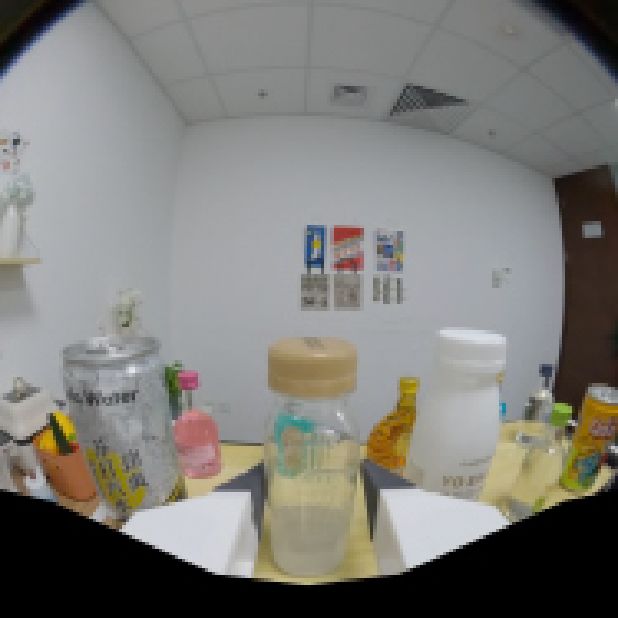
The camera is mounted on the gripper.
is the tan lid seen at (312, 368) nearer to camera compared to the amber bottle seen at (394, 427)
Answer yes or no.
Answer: yes
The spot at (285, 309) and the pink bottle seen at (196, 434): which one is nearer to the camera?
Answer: That's the pink bottle seen at (196, 434).
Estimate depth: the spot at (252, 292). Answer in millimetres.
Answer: The spot at (252, 292) sits about 1924 millimeters away.
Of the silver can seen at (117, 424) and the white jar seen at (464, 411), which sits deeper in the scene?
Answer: The white jar is the farther one.
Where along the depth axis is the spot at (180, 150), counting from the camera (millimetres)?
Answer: The spot at (180, 150) sits about 1790 millimeters away.
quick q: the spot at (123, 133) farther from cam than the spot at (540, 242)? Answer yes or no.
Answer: no
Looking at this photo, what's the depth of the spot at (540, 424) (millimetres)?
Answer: Its depth is about 221 millimeters.
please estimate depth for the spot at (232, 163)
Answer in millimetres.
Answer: About 1846 millimeters from the camera.
